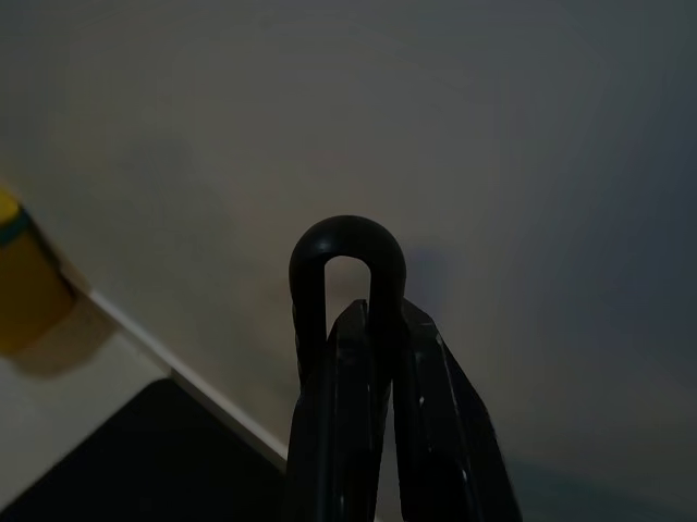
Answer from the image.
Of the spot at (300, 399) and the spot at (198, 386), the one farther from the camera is the spot at (198, 386).
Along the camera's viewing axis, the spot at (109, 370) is 858 millimeters out.
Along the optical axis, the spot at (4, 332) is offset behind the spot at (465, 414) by 779 millimeters.
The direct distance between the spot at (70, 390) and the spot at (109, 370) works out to 74 millimeters.
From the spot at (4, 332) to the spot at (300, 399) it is 1025 millimeters.
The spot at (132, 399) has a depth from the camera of 810 millimeters.
